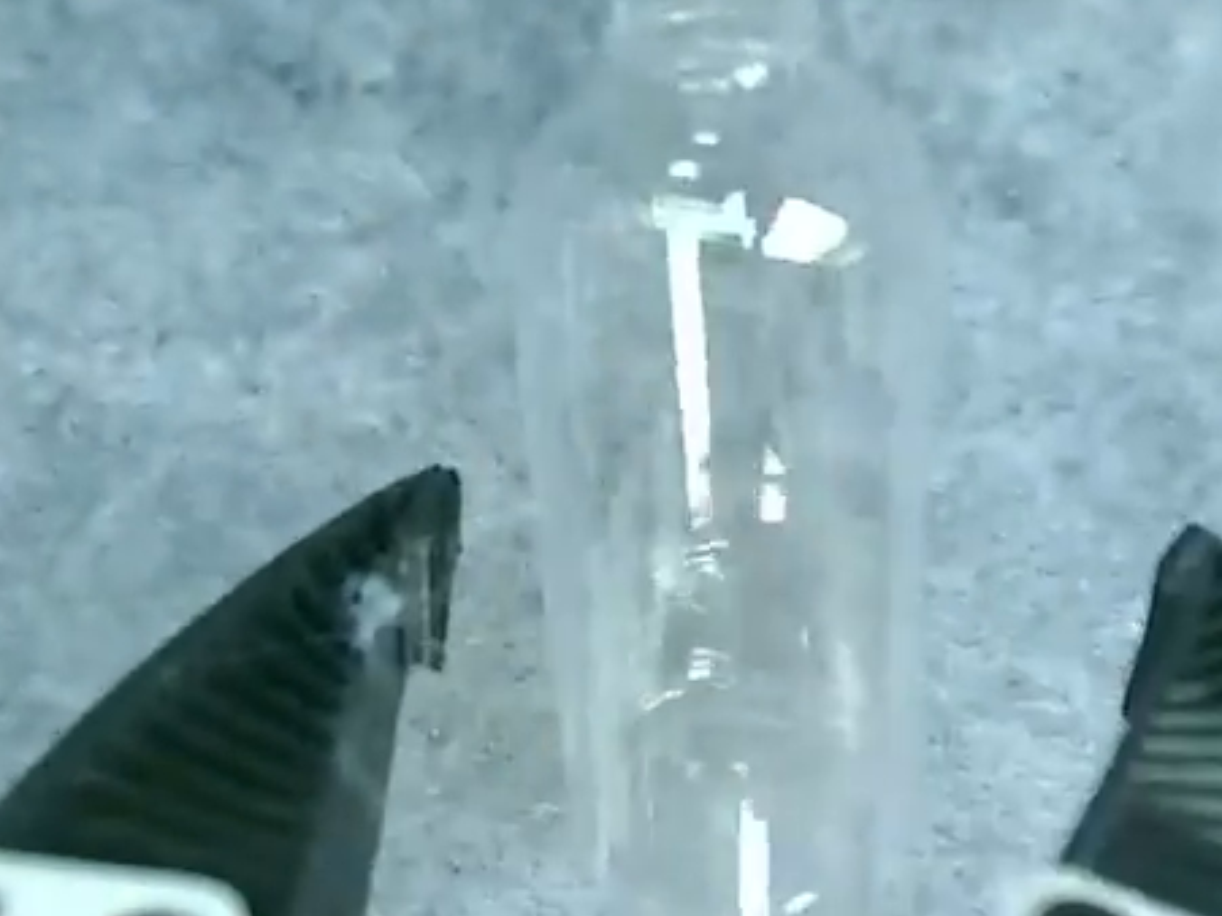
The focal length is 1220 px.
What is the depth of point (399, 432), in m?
0.150
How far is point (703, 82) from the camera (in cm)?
13.0
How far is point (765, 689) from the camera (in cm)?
16.0
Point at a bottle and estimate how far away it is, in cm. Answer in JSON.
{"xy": [727, 226], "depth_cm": 13.6}
